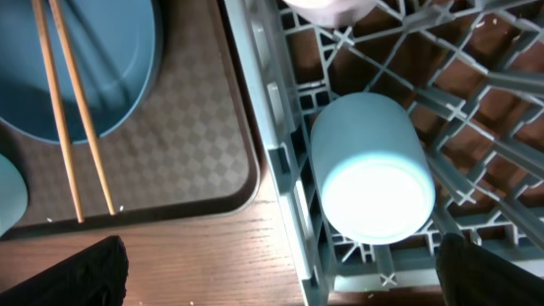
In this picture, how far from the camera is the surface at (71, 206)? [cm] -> About 36.5 cm.
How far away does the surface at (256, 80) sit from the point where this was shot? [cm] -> About 18.5 cm.
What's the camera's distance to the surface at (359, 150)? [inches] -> About 7.0 in.
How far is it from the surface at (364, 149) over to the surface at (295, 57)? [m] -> About 0.125 m.
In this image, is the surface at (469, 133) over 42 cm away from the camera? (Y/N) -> N.
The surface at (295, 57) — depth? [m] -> About 0.269 m.
